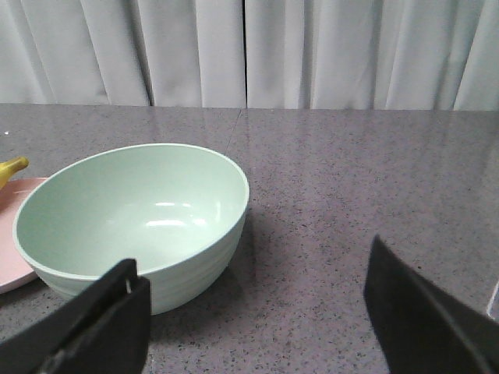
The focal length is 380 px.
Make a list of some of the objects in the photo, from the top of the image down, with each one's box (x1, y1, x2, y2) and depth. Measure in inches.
1. white curtain: [0, 0, 499, 110]; 27.7 in
2. light green bowl: [13, 144, 249, 314]; 17.1 in

